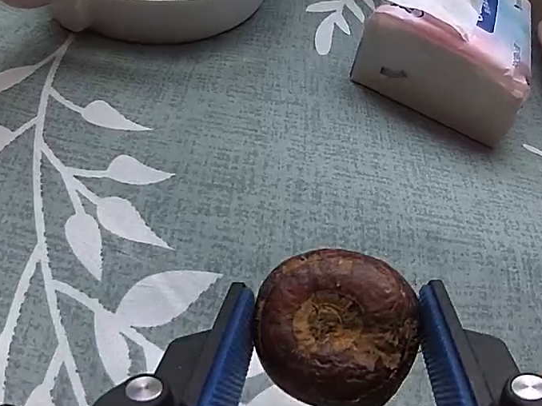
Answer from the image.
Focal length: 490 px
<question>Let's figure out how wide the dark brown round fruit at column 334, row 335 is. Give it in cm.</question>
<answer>Around 3.9 centimeters.</answer>
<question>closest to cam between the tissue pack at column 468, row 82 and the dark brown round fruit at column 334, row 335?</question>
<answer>The dark brown round fruit.</answer>
